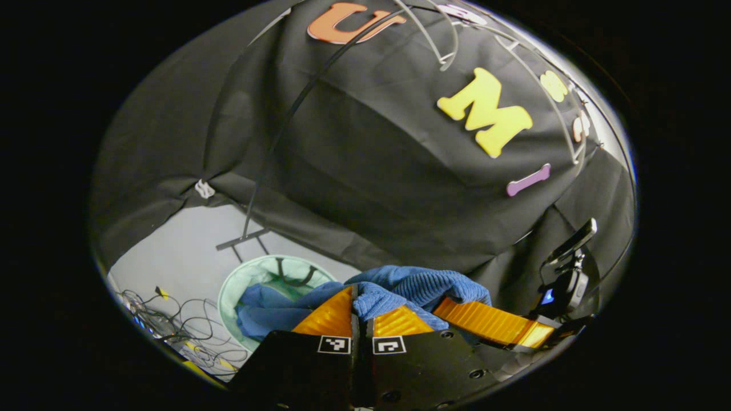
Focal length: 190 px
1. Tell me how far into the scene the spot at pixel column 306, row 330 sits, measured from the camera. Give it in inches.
3.1
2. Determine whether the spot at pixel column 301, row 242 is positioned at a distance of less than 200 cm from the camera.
Yes.
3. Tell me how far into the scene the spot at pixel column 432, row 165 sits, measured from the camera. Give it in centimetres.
63.5
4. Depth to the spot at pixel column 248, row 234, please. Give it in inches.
32.6
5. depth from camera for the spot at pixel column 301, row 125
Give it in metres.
0.605
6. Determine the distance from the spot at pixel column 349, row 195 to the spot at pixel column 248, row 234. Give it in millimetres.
591
